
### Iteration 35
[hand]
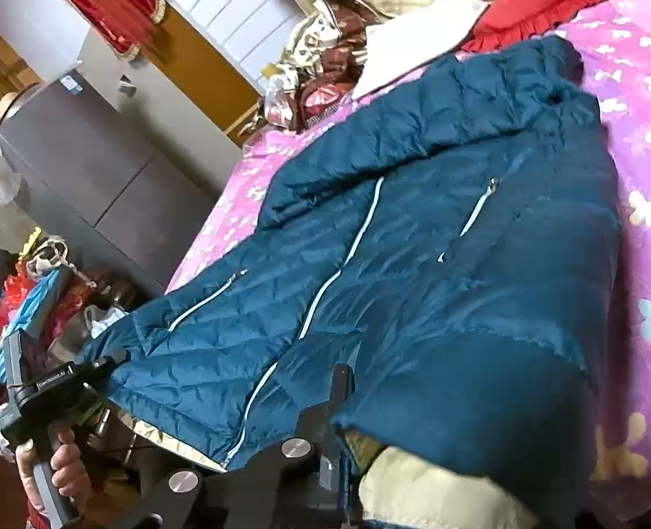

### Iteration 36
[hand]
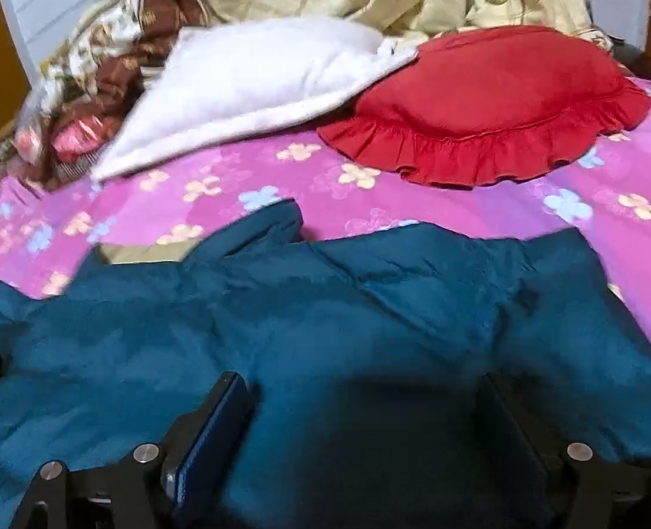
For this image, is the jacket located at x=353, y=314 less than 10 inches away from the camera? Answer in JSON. {"value": true}
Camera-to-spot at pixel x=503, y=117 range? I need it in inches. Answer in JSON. {"value_in": 10.6}
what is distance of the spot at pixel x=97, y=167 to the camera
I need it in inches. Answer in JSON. {"value_in": 16.4}
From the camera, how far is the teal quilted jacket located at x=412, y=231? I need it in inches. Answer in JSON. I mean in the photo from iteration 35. {"value_in": 12.8}
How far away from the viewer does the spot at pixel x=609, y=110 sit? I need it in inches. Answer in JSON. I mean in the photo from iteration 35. {"value_in": 10.9}
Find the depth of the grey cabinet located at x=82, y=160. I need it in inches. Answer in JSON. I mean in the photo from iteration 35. {"value_in": 51.3}
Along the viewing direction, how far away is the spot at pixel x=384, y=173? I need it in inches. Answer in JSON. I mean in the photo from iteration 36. {"value_in": 12.0}
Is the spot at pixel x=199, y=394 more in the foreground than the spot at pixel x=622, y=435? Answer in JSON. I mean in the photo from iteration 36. {"value": false}
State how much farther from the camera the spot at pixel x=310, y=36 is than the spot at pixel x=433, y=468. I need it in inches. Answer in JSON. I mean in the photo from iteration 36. {"value_in": 12.4}
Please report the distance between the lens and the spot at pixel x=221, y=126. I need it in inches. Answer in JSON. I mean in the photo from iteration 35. {"value_in": 66.9}
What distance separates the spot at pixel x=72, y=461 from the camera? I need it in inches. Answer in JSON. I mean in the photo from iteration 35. {"value_in": 10.7}
